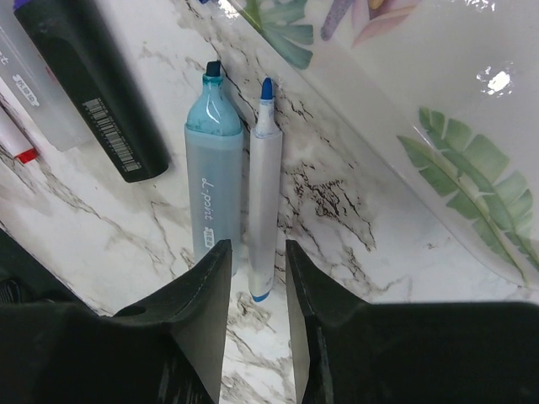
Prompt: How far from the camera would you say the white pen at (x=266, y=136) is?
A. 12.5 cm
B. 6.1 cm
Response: A.

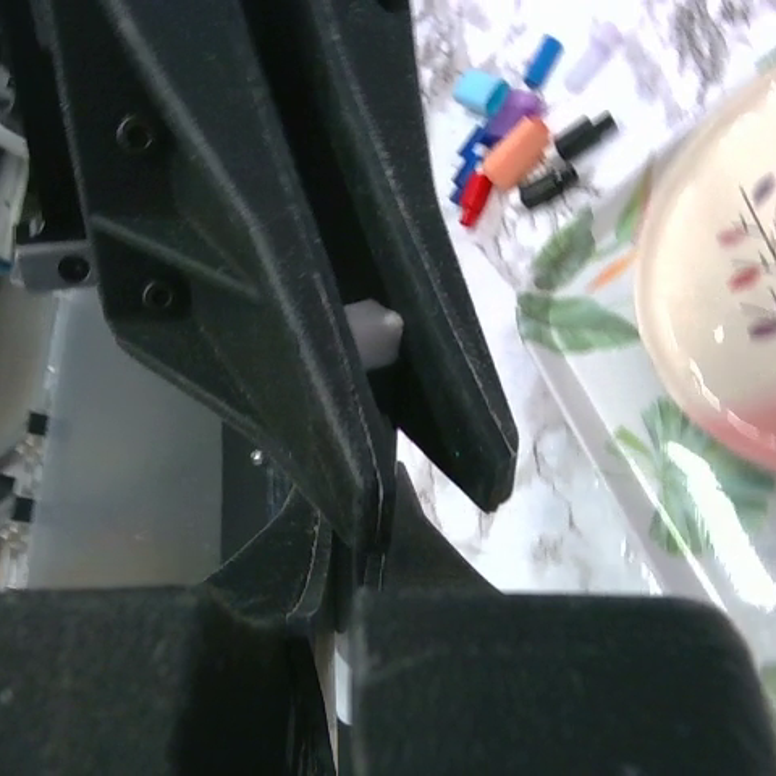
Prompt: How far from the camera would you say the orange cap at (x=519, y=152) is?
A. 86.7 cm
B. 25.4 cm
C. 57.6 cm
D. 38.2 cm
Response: D.

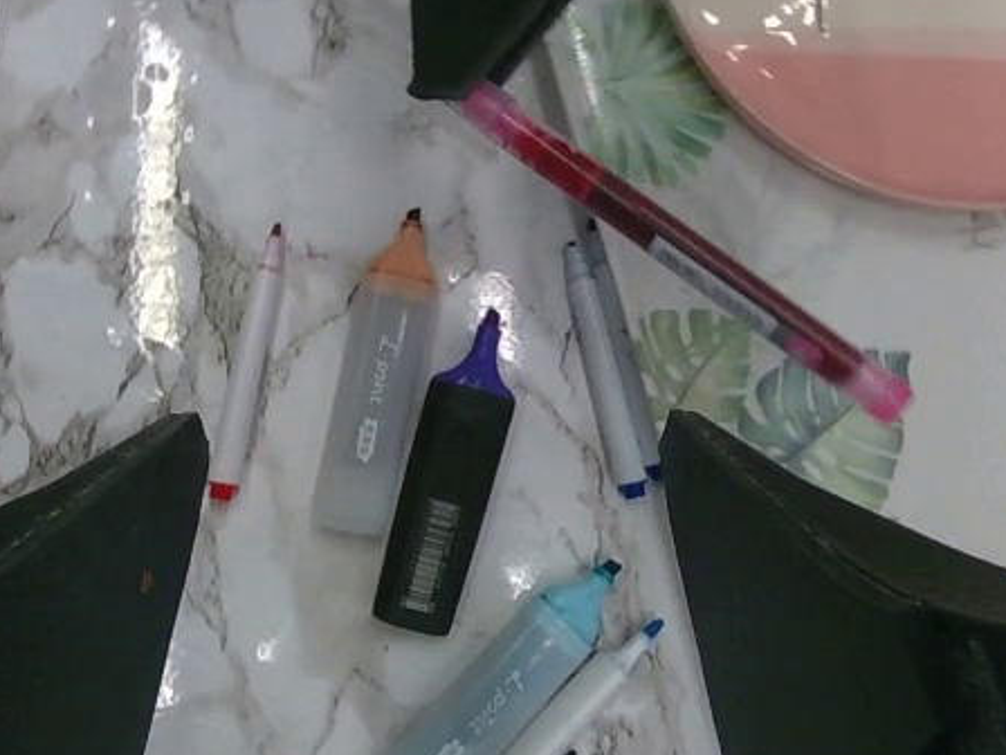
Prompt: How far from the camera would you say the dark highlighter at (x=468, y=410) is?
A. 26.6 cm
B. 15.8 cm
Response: A.

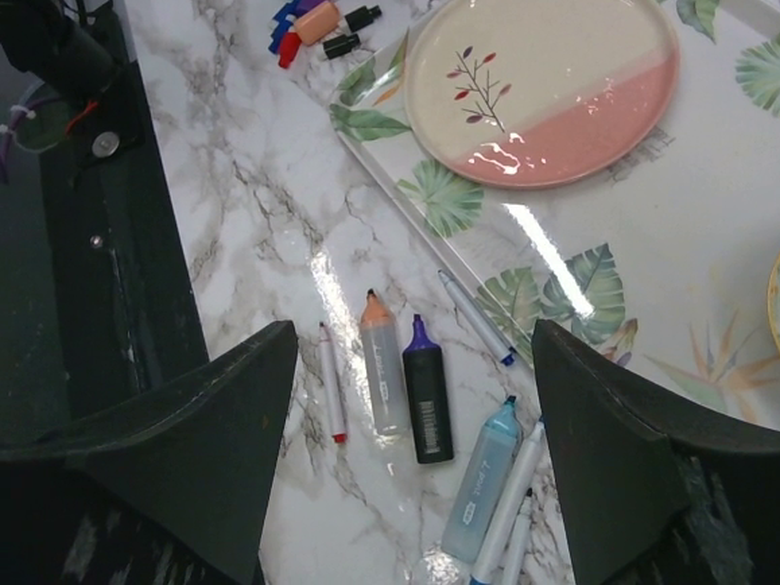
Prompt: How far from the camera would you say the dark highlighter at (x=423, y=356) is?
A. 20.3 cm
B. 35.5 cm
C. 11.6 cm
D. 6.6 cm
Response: B.

